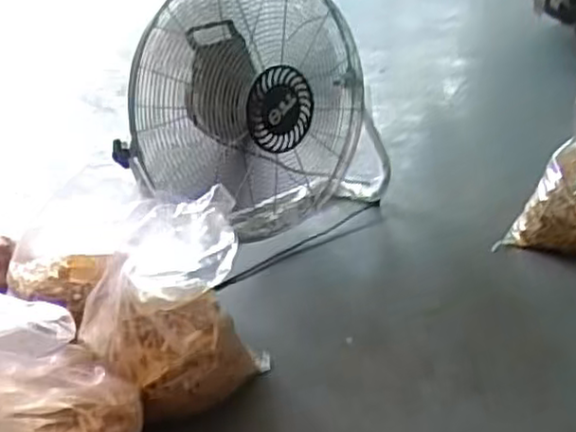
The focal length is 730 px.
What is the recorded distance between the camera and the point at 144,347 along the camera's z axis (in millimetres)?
988

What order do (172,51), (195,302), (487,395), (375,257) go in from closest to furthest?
(195,302) < (487,395) < (172,51) < (375,257)

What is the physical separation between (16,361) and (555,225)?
3.273 feet

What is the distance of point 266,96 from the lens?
4.347ft

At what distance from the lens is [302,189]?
1695 mm

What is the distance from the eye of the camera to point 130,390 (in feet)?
3.210

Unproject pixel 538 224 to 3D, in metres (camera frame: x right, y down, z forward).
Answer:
(0.500, 0.016, 1.425)

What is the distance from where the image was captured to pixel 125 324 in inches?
39.65

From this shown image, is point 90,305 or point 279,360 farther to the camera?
point 279,360

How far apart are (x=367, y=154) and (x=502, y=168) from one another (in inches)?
14.52

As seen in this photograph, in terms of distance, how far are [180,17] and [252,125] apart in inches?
9.27

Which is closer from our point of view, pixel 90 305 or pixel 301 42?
pixel 90 305

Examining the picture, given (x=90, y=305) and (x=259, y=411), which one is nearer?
(x=90, y=305)

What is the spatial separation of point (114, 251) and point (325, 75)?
2.096 ft

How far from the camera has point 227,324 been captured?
1013 mm

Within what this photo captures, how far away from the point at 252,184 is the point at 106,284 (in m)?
0.580

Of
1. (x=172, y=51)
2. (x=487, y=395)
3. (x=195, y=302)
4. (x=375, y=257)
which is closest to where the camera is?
(x=195, y=302)

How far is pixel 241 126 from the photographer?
1384 millimetres

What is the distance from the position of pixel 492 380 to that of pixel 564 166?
47.9 centimetres

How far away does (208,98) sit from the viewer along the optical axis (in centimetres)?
139.3

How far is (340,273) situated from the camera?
148.6cm

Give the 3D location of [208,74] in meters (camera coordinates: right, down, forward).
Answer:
(-0.150, -0.268, 1.384)

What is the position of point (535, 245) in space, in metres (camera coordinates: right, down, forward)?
(0.489, 0.059, 1.408)
